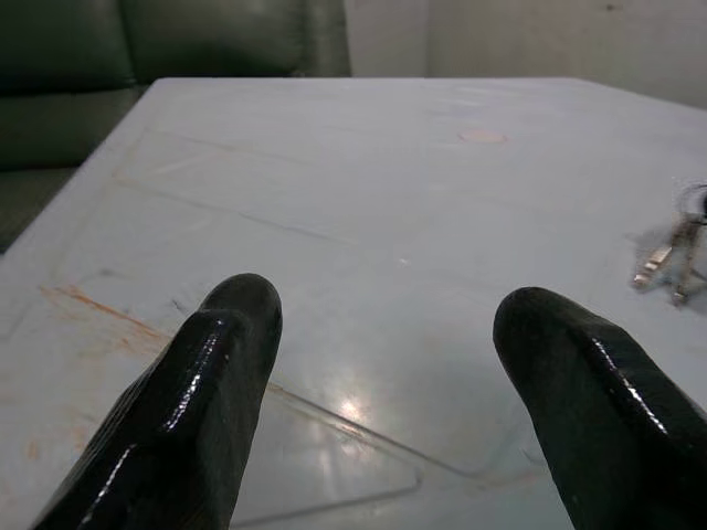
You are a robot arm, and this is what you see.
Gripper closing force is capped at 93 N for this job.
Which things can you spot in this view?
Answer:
I can see two dark gripper fingers, a scuffed pale tabletop, a bunch of keys, dark green padded upholstery and a plain wall.
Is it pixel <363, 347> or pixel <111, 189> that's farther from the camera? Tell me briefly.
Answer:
It would be pixel <111, 189>.
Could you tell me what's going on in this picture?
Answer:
Two glossy black gripper fingers are held open over a scratched, stained whitish surface, with a small metal bunch at the right edge and green cushioned seating behind.
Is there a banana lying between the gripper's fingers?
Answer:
No, there isn't.
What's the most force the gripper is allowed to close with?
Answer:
The closing force is capped at 93 N.
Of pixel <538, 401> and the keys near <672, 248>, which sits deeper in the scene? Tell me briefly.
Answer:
That would be the keys near <672, 248>.
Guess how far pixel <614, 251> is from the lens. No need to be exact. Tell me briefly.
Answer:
Approximately 27 centimeters.
